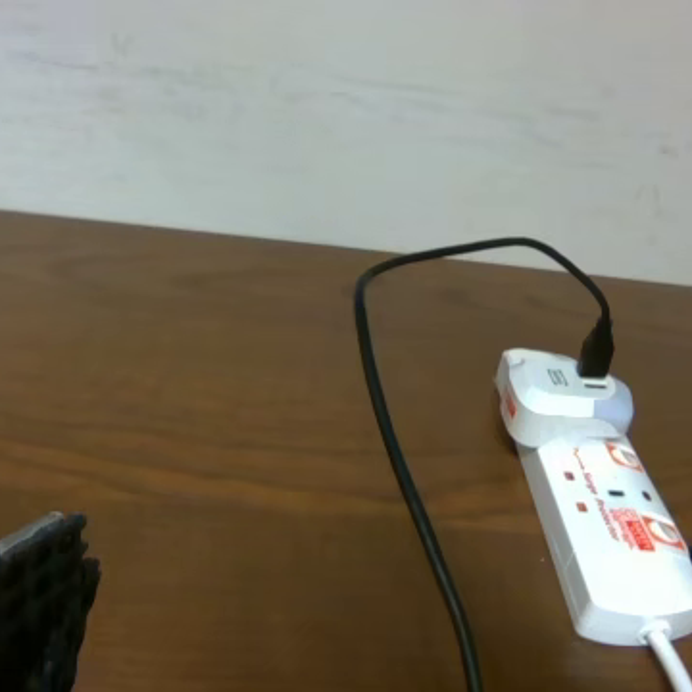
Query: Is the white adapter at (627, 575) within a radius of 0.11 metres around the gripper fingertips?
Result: No.
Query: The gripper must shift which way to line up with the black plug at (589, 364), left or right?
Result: I'd say right.
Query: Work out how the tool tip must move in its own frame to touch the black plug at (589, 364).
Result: The fingertips will meet the black plug at (589, 364) after a gripper-frame move of 0.123 metres to the right, 0.096 metres down and 0.265 metres forward.
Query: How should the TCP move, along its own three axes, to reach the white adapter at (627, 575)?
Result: The gripper should go 0.112 metres to the right, 0.144 metres down and 0.143 metres forward.
